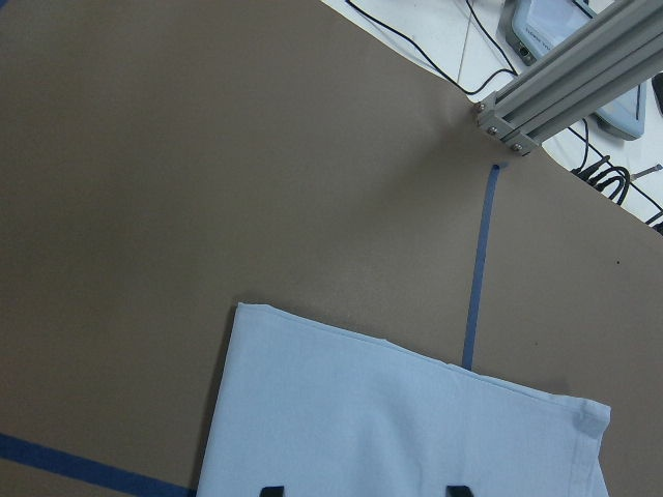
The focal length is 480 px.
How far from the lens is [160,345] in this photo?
27.9cm

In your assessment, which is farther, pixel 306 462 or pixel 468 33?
pixel 468 33

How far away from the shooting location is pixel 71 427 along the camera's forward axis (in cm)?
24.7

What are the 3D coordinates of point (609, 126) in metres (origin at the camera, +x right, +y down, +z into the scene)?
(0.452, -0.203, 0.782)

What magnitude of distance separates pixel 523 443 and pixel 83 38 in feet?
1.43

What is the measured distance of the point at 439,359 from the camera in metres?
0.37

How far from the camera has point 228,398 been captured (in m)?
0.29

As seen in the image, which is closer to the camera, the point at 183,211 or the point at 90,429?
the point at 90,429

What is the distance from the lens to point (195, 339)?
289 mm

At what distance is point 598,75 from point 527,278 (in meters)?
0.18

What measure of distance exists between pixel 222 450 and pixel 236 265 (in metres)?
0.11

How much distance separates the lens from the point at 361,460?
314mm

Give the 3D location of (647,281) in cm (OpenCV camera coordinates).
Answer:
(35.5, 3.3, 53.9)

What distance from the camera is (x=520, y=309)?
42.8 cm

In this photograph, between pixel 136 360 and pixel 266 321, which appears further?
pixel 266 321

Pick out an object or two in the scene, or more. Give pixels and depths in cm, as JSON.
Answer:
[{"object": "aluminium post", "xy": [559, 72], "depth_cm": 40.0}]

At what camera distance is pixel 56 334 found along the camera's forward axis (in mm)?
256

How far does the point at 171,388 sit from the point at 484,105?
380 millimetres
